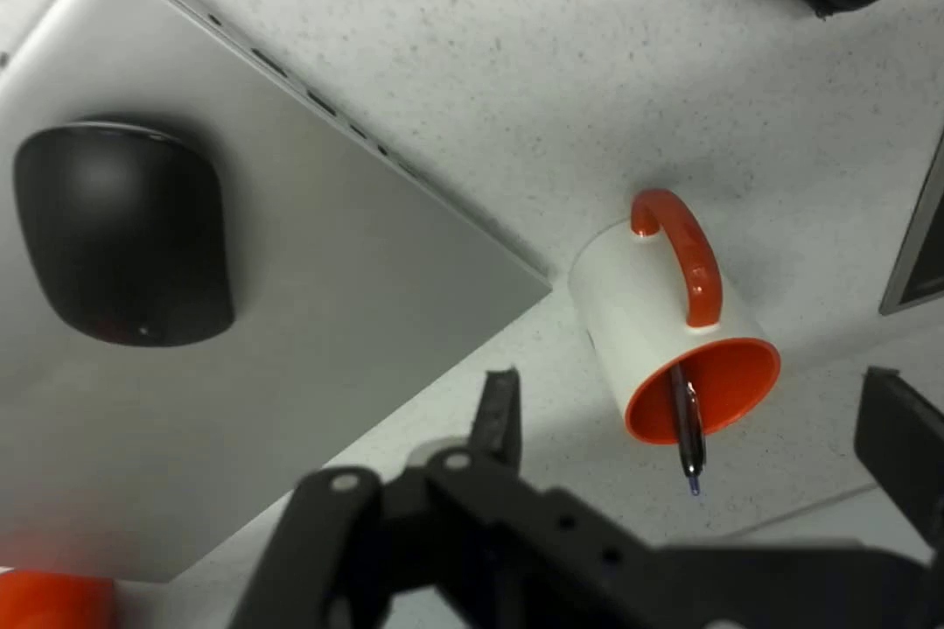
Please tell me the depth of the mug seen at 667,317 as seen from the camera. 12.0 in
